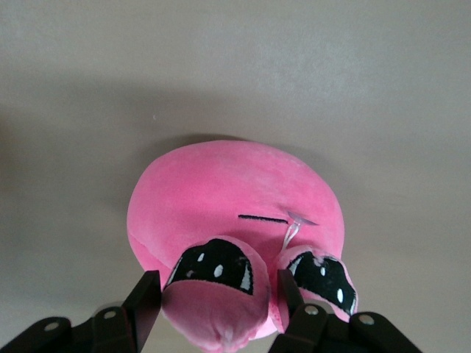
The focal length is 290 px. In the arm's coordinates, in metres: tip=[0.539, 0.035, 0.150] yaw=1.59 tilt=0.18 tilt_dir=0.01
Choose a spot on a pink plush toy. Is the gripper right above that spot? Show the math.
Pink plush toy: pixel (224, 213)
Spot straight below the gripper: (218, 281)
Gap right in the image: about 0.002 m
Gap up in the image: about 0.019 m
Image right, in the arm's axes = (cos(yaw), sin(yaw)) = (cos(1.59), sin(1.59)) = (-0.019, 1.000)
Image up, in the arm's axes = (-sin(yaw), cos(yaw)) = (-1.000, -0.019)
Move = gap right * image right + gap up * image up = 0.002 * (-0.019, 1.000) + 0.019 * (-1.000, -0.019) = (-0.019, 0.002) m
Target = tip + move = (0.539, 0.035) + (-0.019, 0.002) = (0.520, 0.037) m
Length of the move = sqrt((-0.019)^2 + 0.002^2) = 0.019 m
Lined up (within 0.02 m)? 0.019 < 0.02, so yes
